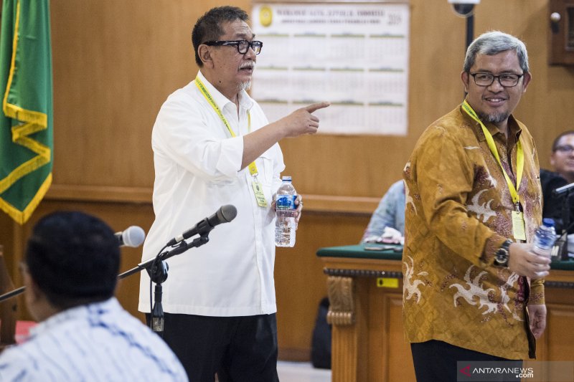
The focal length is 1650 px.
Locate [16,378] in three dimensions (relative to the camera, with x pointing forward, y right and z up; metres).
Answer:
(2.58, -0.42, -0.29)

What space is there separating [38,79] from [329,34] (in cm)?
213

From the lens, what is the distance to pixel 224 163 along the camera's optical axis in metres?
5.11

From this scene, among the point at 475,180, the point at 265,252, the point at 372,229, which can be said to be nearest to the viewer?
the point at 475,180

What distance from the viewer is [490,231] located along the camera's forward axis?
4371mm

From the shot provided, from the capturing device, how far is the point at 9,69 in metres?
10.4

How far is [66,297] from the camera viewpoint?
111 inches

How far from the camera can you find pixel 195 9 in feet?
37.9

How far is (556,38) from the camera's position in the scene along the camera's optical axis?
410 inches

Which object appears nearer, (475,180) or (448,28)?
(475,180)

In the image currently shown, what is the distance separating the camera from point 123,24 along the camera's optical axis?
1176 cm

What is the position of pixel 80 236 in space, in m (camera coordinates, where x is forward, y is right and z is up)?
(2.80, -0.35, -0.08)

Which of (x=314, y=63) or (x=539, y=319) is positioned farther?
(x=314, y=63)

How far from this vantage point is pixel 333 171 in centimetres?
1128

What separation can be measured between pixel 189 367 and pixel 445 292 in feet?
3.49

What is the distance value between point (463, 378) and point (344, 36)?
6.82m

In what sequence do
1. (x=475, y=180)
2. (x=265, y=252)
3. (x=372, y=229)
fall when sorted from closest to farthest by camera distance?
(x=475, y=180) < (x=265, y=252) < (x=372, y=229)

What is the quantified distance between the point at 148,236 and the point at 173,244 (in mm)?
1034

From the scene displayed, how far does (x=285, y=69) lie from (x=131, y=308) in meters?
2.07

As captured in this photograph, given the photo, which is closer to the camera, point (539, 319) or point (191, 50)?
point (539, 319)

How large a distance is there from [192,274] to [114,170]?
6.68 meters

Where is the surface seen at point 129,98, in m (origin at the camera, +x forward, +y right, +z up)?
(11.80, -1.13, 0.66)

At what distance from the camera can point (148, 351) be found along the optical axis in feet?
9.41
